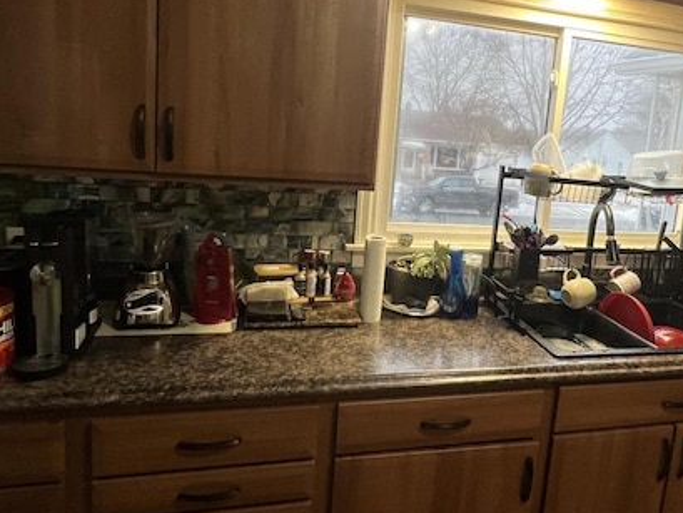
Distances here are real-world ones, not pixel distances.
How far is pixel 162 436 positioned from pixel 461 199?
1.34 metres

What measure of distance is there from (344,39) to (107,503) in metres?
1.29

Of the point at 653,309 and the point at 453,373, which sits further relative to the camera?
the point at 653,309

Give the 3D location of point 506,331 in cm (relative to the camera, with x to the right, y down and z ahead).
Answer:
(54, 24, 173)

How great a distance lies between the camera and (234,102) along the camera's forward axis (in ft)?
4.85

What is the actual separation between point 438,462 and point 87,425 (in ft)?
2.82

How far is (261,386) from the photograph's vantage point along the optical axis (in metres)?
1.37

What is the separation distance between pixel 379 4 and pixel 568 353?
1.14 meters

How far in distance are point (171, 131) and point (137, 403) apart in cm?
68

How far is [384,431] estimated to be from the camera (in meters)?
1.45

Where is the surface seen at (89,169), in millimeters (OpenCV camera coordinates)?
(-644, -232, 1486)

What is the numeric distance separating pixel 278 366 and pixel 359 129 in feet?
2.25

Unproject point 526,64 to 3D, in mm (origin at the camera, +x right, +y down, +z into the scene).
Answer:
(746, -773, 2036)

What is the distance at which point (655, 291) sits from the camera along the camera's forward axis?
6.76 ft

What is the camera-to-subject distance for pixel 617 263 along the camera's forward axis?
1971 mm

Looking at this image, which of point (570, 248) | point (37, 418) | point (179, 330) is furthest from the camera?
point (570, 248)

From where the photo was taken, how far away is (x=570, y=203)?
2.20 m

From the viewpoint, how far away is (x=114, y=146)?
58.1 inches

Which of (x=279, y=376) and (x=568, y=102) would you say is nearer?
(x=279, y=376)

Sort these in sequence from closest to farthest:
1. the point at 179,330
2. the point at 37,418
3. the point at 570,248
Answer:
the point at 37,418, the point at 179,330, the point at 570,248

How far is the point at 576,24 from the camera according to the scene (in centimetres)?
199

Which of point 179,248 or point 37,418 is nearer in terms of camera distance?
point 37,418

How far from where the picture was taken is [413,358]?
59.8 inches
